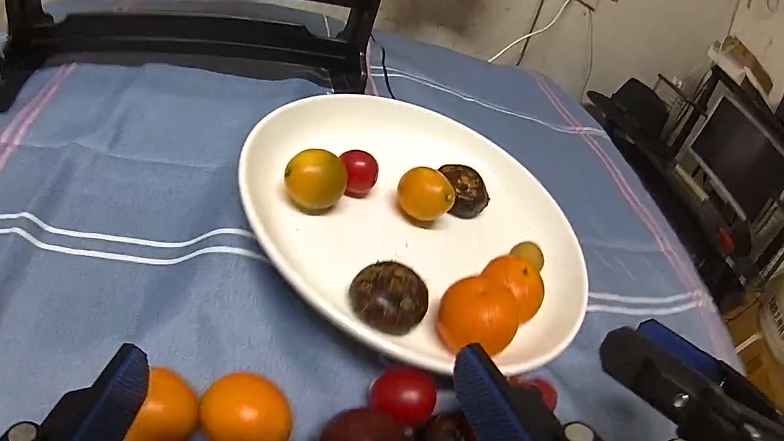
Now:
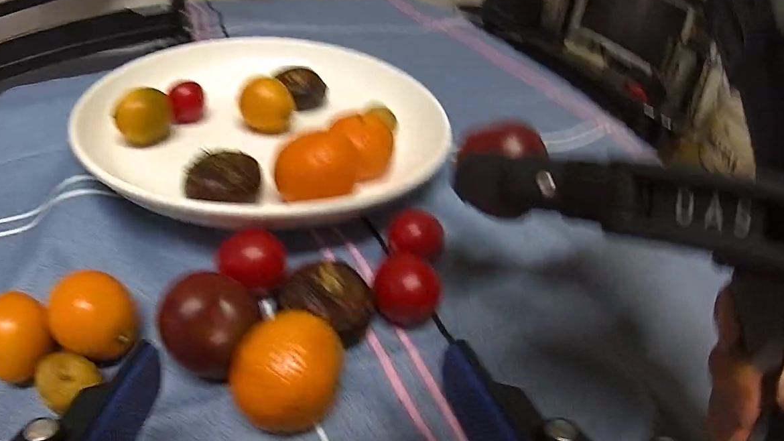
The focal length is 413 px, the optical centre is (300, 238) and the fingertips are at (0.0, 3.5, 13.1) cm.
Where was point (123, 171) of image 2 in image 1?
[284, 242]
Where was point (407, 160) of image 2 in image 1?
[547, 314]
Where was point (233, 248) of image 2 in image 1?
[392, 384]
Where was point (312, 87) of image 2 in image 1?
[477, 197]
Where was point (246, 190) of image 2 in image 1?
[412, 320]
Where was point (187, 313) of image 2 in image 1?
out of view
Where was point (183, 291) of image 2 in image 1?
[356, 429]
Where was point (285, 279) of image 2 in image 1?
[431, 424]
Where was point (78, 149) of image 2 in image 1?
[245, 199]
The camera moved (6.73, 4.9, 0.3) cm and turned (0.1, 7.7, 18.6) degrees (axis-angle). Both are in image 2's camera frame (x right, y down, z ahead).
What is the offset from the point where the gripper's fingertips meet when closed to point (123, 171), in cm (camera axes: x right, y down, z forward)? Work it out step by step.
In image 1: (284, 242)
Lens distortion: too large to triangulate
Estimated depth ≈ 22.7 cm
Right of the camera ≈ -10.5 cm
Down from the camera ≈ -4.0 cm
From the fingertips = (right, down, depth) - fingertips = (-10.5, -4.0, 22.7) - (0.0, 3.5, 13.1) = (-10.5, -7.5, 9.6) cm
Between the fingers? no
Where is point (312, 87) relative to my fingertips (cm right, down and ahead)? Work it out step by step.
In image 1: (477, 197)
Lens distortion: too large to triangulate
Estimated depth ≈ 29.5 cm
Right of the camera ≈ 0.9 cm
Down from the camera ≈ -11.3 cm
From the fingertips = (right, down, depth) - fingertips = (0.9, -11.3, 29.5) - (0.0, 3.5, 13.1) = (0.9, -14.8, 16.4) cm
Between the fingers? no
